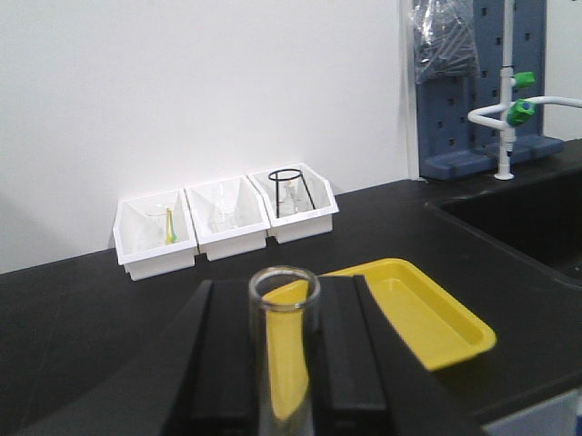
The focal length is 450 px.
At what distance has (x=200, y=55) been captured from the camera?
41.68 inches

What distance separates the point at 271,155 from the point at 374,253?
0.407 m

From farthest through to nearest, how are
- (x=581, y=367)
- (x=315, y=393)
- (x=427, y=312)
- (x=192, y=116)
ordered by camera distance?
1. (x=192, y=116)
2. (x=427, y=312)
3. (x=581, y=367)
4. (x=315, y=393)

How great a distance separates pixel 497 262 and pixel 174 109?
0.775 m

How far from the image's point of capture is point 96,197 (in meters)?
1.089

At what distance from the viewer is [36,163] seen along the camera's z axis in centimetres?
102.9

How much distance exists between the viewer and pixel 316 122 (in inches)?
46.94

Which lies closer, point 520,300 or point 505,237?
point 520,300

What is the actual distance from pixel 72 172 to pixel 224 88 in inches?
16.07

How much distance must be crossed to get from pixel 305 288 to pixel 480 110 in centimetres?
116.1

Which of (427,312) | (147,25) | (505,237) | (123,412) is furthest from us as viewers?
(505,237)

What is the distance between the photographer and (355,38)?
115.4 centimetres

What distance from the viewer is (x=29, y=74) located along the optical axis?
97.1cm

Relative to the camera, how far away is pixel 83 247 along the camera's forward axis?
3.663 ft

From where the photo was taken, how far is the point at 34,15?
942 mm

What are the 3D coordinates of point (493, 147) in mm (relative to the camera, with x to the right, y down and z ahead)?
(614, -151, 1310)

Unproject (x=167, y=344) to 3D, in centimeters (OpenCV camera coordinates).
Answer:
(-2.3, 2.9, 9.0)

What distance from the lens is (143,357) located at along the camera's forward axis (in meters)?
0.086

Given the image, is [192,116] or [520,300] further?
[192,116]

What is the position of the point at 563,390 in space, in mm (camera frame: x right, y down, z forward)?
(354, 240, 567)

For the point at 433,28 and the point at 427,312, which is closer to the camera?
the point at 427,312

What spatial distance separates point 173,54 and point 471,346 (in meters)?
0.852

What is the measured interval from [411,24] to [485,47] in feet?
0.810
